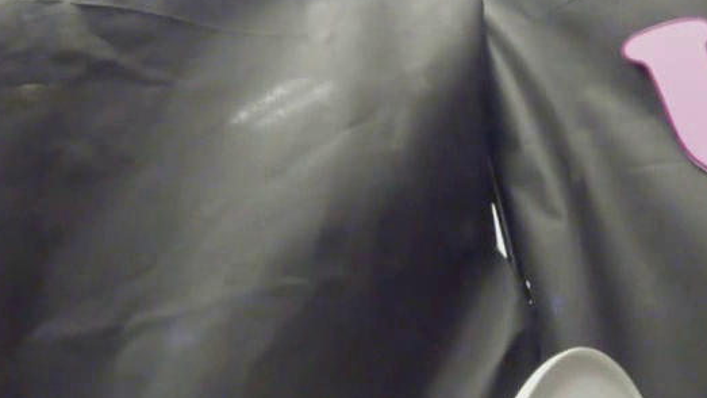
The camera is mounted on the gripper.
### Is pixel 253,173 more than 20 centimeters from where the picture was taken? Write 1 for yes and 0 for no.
1

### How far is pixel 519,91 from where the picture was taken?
60.7 centimeters

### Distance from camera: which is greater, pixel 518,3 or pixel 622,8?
pixel 518,3

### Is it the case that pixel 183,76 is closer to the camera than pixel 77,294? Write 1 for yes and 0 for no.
0

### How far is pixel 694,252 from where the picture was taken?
38.6 centimeters

